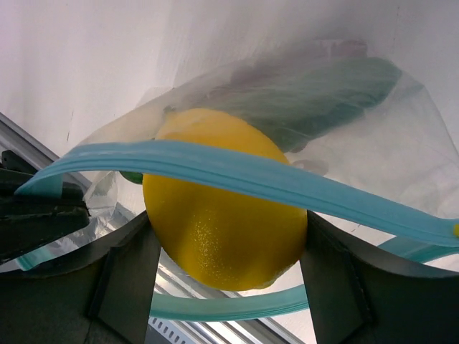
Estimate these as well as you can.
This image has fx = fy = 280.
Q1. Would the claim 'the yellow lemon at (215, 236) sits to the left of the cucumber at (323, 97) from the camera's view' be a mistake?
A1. no

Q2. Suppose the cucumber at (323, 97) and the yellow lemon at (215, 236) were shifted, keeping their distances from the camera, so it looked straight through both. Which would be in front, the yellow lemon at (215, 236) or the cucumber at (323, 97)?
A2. the yellow lemon

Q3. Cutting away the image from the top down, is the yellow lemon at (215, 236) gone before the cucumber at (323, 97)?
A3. no

